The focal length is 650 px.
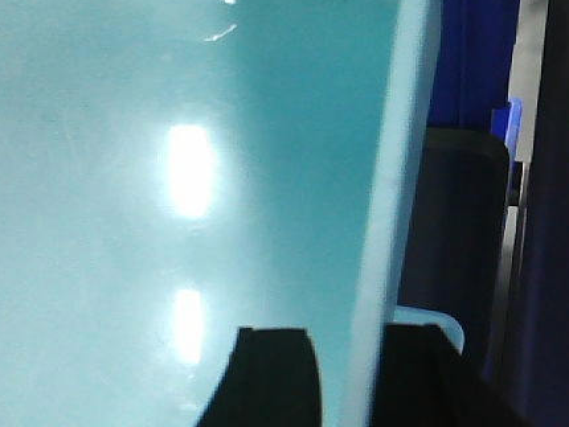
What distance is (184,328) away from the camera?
21.7cm

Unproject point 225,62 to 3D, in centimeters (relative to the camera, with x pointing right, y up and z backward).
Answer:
(-2.0, 5.2, -22.4)

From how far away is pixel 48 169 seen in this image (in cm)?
22.6

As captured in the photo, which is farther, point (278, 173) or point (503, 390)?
point (503, 390)

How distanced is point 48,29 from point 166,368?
123mm

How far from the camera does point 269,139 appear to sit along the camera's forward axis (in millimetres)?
219

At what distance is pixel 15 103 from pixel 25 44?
21 mm

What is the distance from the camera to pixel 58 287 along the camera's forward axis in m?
0.224

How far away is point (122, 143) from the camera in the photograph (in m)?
0.225

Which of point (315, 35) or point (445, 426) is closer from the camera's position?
point (445, 426)

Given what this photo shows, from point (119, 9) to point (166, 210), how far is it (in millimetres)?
72

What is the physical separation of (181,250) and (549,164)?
344 millimetres

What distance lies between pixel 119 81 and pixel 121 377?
98mm

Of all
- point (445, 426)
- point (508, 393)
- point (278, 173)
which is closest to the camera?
point (445, 426)

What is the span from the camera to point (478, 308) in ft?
1.436

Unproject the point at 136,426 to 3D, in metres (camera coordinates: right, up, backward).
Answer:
(-0.047, -0.068, -0.217)

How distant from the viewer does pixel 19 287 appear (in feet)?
0.741

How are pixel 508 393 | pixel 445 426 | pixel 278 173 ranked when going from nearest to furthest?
pixel 445 426, pixel 278 173, pixel 508 393

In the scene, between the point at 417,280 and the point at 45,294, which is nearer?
the point at 45,294

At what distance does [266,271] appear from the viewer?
8.48 inches

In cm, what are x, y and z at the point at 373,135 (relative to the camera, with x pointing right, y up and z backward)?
(2.9, 2.5, -20.9)

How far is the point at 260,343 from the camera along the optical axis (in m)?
0.103
